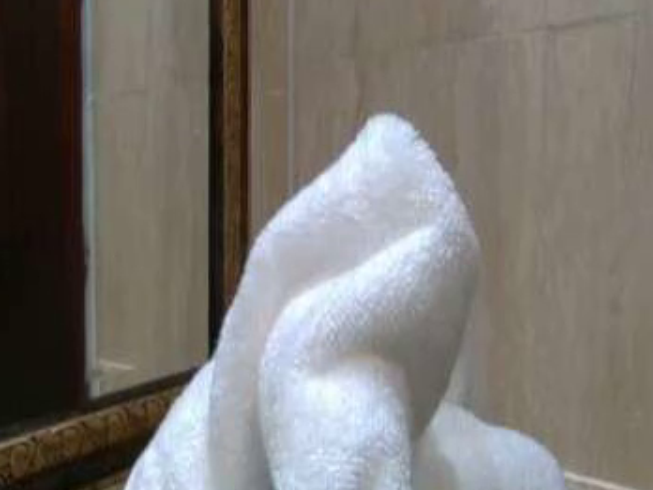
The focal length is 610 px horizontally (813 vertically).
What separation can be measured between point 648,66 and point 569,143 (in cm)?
6.8

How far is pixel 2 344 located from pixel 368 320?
107.2cm

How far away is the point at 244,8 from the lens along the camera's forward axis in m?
0.540

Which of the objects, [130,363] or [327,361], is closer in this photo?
[327,361]

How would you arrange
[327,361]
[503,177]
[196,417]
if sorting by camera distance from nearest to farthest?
[327,361], [196,417], [503,177]

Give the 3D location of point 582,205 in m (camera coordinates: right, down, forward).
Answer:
(0.207, -0.023, 0.496)

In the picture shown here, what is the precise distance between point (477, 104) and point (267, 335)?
0.404 meters

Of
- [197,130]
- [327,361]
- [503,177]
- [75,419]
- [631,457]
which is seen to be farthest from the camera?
[197,130]

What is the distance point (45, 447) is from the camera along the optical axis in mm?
384

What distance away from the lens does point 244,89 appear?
543 millimetres

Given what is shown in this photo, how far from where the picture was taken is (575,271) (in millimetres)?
499

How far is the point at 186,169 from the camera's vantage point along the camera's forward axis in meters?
0.723

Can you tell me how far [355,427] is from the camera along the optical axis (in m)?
0.162

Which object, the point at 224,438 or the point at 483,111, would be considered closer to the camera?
the point at 224,438

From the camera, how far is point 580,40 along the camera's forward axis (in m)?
0.499

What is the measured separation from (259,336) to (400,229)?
0.050 m

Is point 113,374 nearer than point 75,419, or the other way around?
point 75,419

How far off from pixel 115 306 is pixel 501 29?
53.8 cm

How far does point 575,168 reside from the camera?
50.0 cm

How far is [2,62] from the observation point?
3.531ft

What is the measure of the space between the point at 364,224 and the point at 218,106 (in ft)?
1.243

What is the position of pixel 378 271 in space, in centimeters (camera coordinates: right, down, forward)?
(1.6, 0.6, 17.9)

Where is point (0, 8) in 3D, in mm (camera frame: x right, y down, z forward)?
(-579, -316, 1077)
